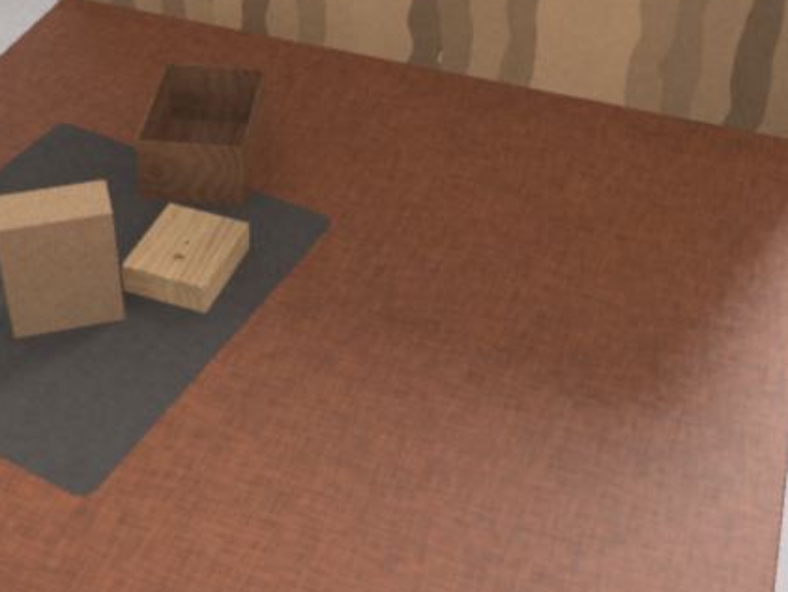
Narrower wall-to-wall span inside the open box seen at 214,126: 10 cm
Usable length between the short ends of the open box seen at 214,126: 14 cm
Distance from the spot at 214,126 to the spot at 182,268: 27 cm
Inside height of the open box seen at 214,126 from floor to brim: 7 cm
